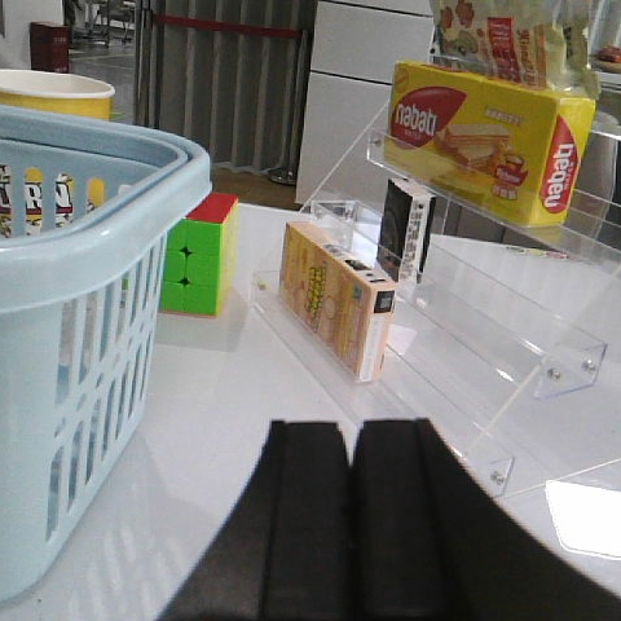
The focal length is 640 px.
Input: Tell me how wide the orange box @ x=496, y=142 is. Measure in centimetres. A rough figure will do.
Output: Approx. 9cm
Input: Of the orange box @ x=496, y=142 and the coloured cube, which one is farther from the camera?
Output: The coloured cube
